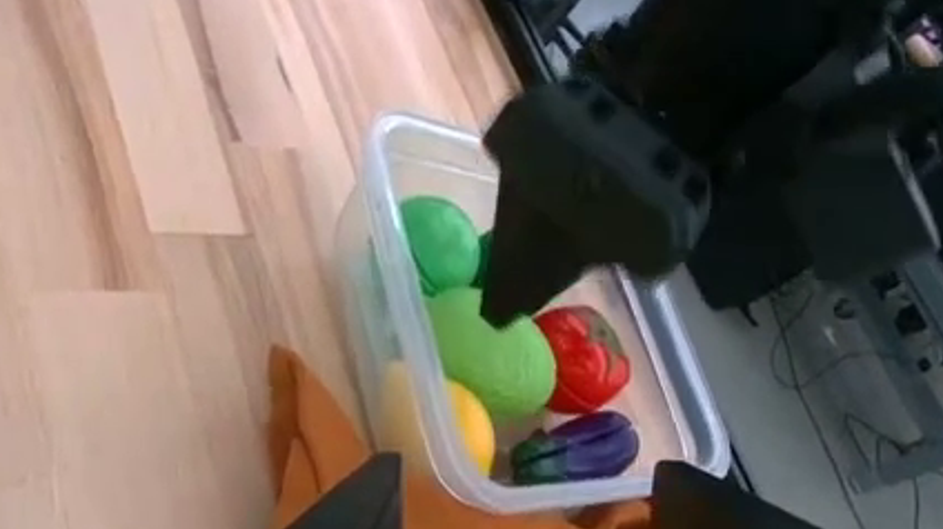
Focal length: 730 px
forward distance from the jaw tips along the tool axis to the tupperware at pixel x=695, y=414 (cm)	22
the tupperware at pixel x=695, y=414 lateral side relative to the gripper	right
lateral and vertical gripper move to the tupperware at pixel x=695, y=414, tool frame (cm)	right 10 / down 9
